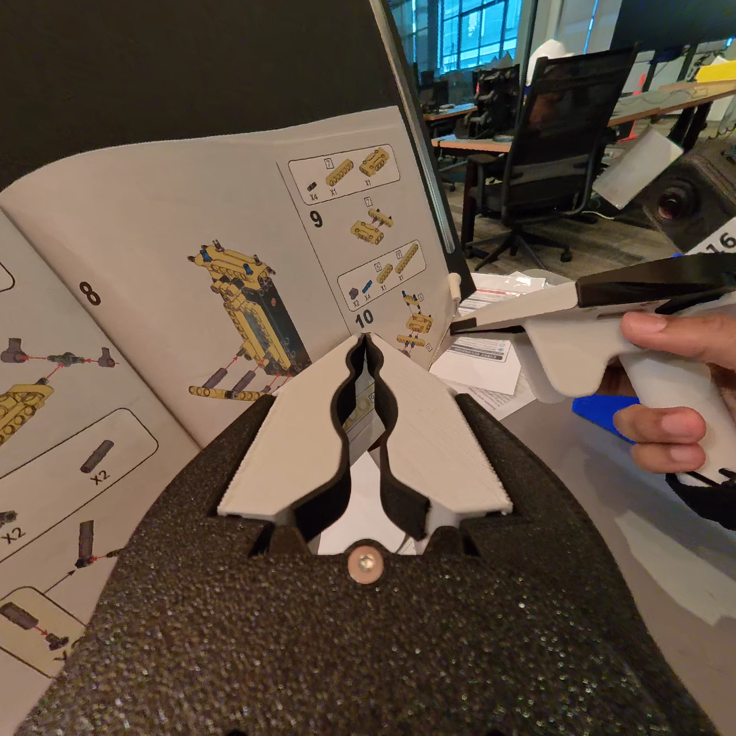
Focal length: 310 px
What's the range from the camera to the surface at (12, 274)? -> Somewhere near 0.079 meters.
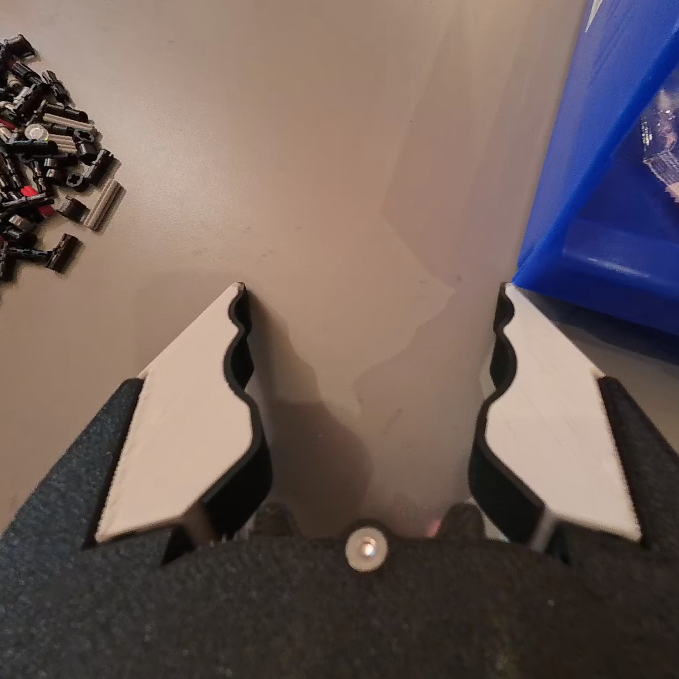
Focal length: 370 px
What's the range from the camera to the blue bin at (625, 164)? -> Somewhere near 0.143 meters.
